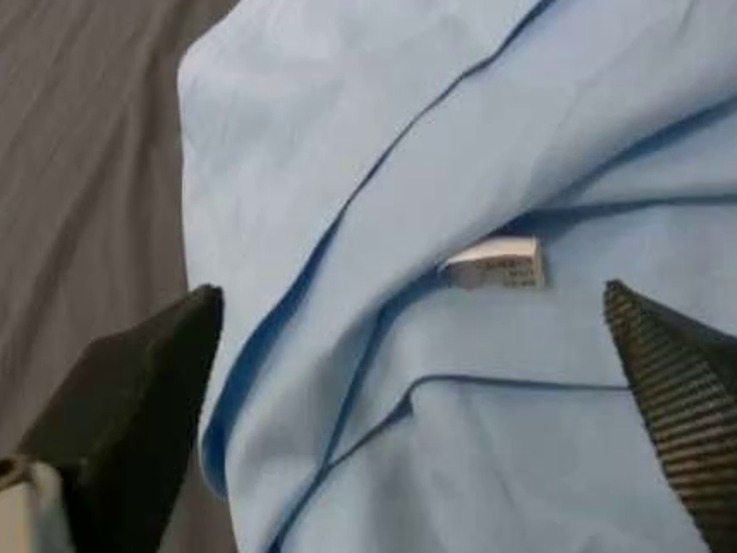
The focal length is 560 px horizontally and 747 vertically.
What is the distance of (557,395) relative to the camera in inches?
6.56

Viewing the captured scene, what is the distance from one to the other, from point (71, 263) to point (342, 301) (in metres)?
0.236

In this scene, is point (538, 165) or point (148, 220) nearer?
point (538, 165)

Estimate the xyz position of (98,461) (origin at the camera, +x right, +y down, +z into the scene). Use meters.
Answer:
(-0.039, 0.020, 0.078)

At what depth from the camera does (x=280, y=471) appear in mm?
180

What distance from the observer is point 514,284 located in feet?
0.585

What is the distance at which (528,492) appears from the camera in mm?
157

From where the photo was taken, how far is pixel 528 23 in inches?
7.56

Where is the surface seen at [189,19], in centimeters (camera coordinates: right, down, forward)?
(-13.3, -14.2, 41.9)

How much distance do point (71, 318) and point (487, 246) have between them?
254 mm

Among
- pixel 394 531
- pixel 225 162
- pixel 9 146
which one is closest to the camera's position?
pixel 394 531

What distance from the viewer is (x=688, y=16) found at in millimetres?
172

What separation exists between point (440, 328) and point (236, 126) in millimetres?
130

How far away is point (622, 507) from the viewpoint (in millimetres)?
150

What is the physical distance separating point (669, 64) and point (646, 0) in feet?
0.062

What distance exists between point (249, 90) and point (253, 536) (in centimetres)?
14.7

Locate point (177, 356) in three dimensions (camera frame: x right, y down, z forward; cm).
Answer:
(-3.6, 1.1, 10.4)

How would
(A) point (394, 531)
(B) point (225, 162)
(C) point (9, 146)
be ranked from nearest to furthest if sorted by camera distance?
(A) point (394, 531) < (B) point (225, 162) < (C) point (9, 146)

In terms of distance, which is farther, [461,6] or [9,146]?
[9,146]

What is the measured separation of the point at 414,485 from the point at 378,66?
0.397ft

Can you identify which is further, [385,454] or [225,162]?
[225,162]

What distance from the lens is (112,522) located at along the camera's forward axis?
80mm

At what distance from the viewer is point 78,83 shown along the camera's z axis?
442 millimetres
